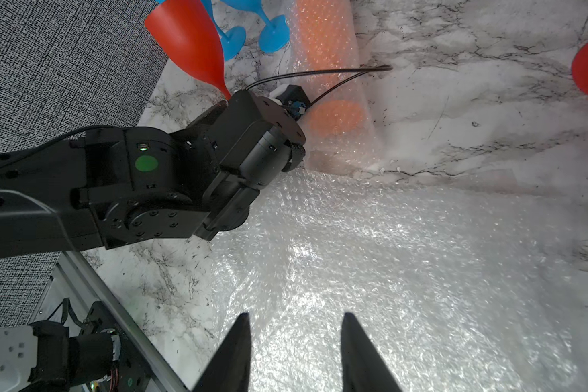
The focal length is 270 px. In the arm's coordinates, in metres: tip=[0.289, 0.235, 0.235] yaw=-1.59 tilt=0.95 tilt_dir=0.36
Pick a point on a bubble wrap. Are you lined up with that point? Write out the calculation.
Bubble wrap: pixel (446, 268)
Where the gripper would land if lowered vertically: (395, 309)
Gap right in the picture ≈ 0.052 m
Gap up in the picture ≈ 0.036 m
Picture right, in the arm's axes = (cos(yaw), sin(yaw)) = (cos(-1.59), sin(-1.59)) = (-0.019, -1.000)
Picture up, in the arm's axes = (-sin(yaw), cos(yaw)) = (1.000, -0.019)
Move = gap right × picture right + gap up × picture up = 0.052 × (-0.019, -1.000) + 0.036 × (1.000, -0.019) = (0.035, -0.053) m
Goal = tip + move = (0.289, 0.235) + (0.035, -0.053) = (0.324, 0.182) m
Length of the move = √(0.035² + (-0.053)²) = 0.064 m
Lined up (within 0.02 m)? 0.064 ≥ 0.02, so no
